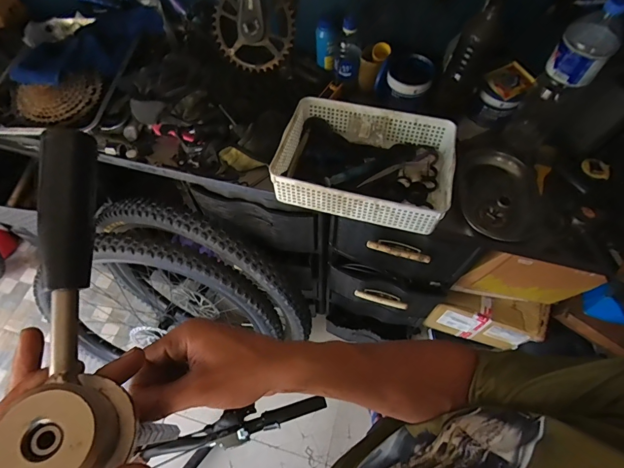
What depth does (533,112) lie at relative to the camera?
0.78 metres

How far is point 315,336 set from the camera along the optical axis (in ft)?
4.71

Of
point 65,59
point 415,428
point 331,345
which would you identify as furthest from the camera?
point 65,59

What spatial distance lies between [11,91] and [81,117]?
187 mm

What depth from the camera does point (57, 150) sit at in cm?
20.0

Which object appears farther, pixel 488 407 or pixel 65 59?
pixel 65 59

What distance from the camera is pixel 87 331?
1.20 m

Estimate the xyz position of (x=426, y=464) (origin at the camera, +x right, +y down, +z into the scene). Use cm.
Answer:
(10.1, 20.4, 32.3)

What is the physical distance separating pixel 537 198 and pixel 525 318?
0.44m

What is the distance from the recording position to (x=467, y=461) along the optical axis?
27.3 cm

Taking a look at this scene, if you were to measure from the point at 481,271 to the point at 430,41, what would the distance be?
54.4cm

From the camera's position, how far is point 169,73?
78.1 centimetres

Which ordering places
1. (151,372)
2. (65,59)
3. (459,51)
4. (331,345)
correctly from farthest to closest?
(65,59) → (459,51) → (331,345) → (151,372)

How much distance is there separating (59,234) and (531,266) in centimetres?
88.8

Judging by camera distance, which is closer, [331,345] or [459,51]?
[331,345]

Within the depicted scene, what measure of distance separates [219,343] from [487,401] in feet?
0.81

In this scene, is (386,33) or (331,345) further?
(386,33)

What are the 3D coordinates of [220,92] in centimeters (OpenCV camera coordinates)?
(-21.2, -32.7, 84.2)

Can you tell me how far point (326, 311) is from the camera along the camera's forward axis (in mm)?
1464

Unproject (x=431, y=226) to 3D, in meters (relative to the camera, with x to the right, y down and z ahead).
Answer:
(0.215, -0.014, 0.659)

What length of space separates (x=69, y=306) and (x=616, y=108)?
2.977 ft

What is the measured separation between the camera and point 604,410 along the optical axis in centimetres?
23.1

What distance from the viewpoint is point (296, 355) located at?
1.033 ft
